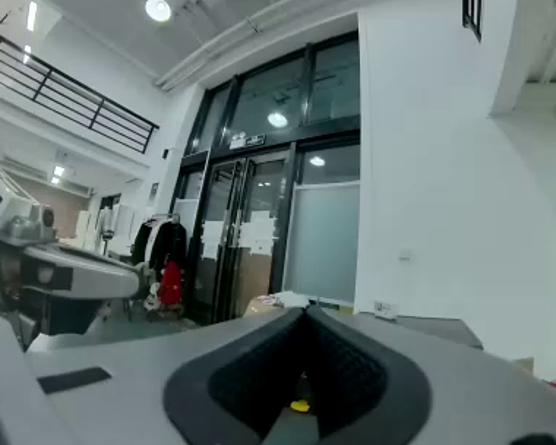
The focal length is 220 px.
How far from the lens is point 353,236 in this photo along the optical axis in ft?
7.087

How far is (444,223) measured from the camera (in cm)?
138.1

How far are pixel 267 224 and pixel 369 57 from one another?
7.882 feet

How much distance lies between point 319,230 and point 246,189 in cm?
131.2

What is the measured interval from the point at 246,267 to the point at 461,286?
2362mm

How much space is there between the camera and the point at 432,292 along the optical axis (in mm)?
1357

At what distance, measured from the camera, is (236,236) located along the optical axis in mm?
3064

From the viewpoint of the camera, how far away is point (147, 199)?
448.3 centimetres

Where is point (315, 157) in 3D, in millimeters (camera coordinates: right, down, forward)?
(467, -833, 2698)

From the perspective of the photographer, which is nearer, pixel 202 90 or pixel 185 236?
pixel 185 236

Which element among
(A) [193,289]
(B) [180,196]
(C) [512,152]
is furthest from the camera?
(B) [180,196]

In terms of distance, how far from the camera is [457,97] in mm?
1394

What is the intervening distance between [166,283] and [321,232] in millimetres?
2313

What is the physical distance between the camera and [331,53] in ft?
9.663

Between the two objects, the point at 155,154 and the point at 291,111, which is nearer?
the point at 291,111

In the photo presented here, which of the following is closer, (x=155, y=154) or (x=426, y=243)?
(x=426, y=243)

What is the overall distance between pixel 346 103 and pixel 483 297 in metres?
2.638

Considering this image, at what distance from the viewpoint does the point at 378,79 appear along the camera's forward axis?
1.895m

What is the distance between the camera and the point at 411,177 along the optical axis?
62.07 inches

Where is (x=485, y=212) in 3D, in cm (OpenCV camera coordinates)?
(150.8, -3.8, 120.1)

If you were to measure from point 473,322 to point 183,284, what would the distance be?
144.95 inches

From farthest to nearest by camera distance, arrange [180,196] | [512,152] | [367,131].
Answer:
[180,196]
[367,131]
[512,152]

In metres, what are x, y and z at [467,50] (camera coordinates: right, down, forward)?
(1.875, -1.735, 1.334)
